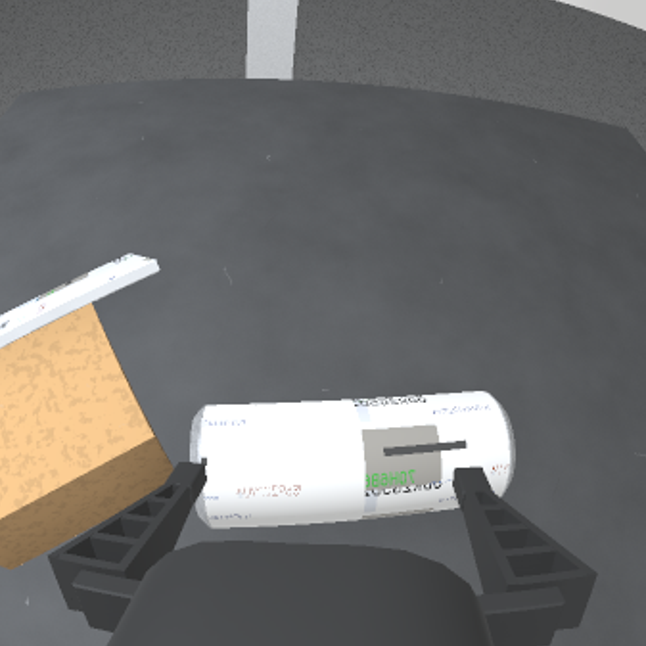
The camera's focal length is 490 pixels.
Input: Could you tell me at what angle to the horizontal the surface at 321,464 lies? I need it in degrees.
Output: 22
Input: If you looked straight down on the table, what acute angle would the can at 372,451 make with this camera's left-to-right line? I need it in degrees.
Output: 5
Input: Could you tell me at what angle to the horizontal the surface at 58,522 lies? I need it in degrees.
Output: 90
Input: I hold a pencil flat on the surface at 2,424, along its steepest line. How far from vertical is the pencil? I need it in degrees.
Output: 90
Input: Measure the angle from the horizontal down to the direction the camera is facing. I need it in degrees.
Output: 54
